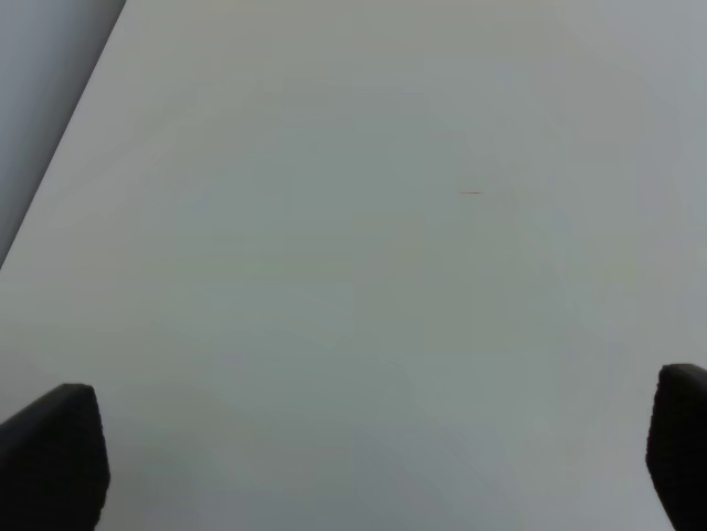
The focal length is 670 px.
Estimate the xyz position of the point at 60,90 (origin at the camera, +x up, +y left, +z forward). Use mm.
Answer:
(137, 231, 529)

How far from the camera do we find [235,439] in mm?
368

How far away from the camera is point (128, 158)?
47.9 cm

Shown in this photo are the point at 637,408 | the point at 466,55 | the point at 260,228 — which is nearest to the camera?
the point at 637,408

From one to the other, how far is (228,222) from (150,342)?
94mm

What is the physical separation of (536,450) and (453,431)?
4.4 centimetres

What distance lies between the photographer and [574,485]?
0.35m

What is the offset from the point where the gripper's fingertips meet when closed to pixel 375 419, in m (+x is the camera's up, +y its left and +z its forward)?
(-0.056, -0.006, 0.252)

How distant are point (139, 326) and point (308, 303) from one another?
0.10 m

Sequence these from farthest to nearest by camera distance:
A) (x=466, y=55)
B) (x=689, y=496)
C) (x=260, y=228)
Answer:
(x=466, y=55), (x=260, y=228), (x=689, y=496)

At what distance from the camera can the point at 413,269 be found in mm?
424

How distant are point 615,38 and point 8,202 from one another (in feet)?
1.55

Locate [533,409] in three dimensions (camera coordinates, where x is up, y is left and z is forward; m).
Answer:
(-0.078, -0.097, 0.372)

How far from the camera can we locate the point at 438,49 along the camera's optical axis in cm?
53.0

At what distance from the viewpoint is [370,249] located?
0.43 m

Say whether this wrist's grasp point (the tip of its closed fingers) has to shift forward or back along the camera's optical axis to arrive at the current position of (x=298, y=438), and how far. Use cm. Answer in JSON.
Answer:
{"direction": "forward", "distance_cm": 24.7}

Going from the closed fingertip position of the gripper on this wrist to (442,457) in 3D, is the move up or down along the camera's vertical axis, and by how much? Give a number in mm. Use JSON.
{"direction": "down", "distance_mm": 73}

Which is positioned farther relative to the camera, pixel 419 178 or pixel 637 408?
pixel 419 178

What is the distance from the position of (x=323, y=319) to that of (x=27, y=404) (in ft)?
0.57

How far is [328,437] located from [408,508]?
56mm

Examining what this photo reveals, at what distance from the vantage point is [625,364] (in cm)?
38.5

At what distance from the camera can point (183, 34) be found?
545mm

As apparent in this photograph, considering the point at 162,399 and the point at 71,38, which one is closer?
the point at 162,399

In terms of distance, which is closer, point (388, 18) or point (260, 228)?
point (260, 228)

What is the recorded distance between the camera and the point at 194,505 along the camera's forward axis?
350mm

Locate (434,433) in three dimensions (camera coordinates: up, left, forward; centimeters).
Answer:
(-9.0, -4.2, 36.7)

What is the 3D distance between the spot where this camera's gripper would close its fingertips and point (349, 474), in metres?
0.25
